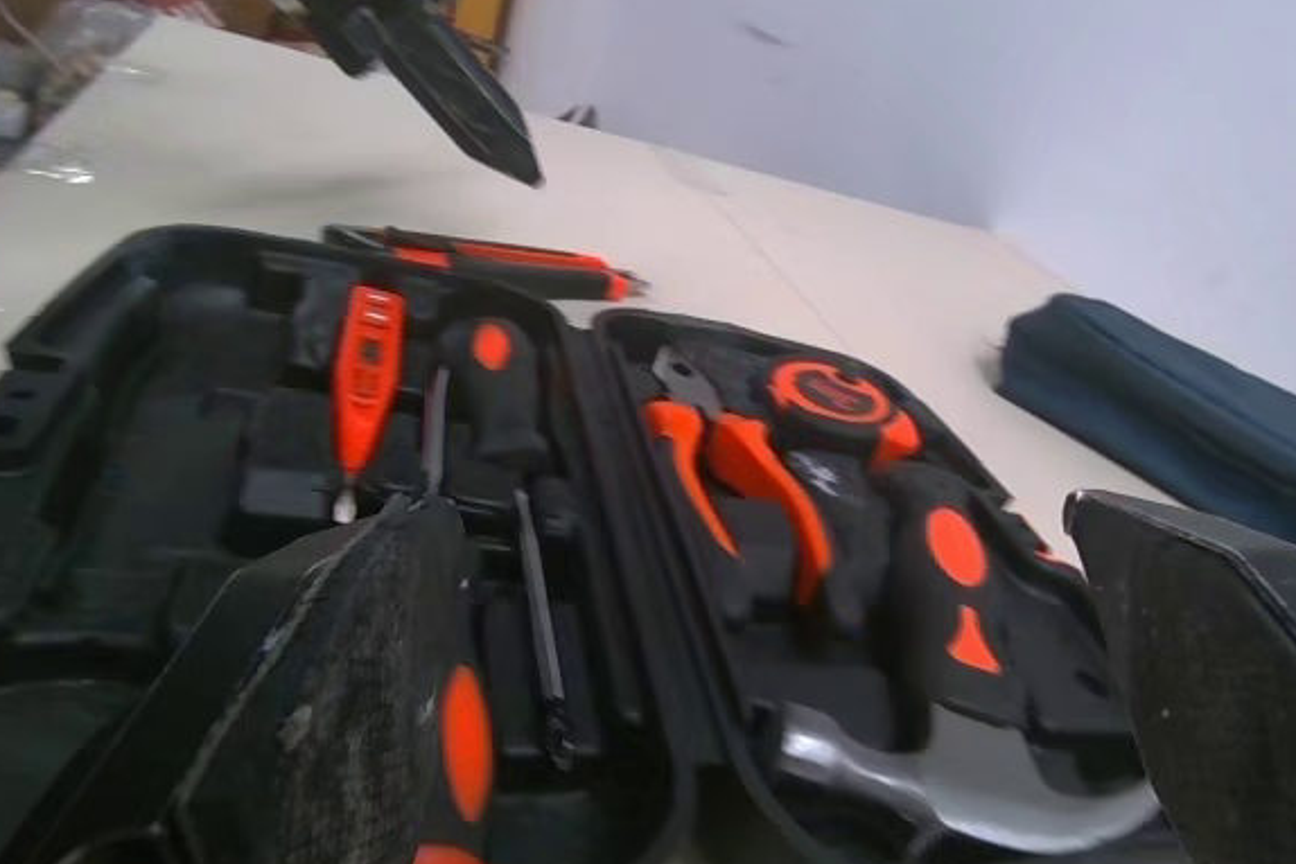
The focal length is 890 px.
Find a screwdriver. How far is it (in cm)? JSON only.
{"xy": [371, 346], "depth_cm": 27.1}
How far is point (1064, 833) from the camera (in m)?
0.19
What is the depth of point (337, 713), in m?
0.07
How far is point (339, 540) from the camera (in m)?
0.08
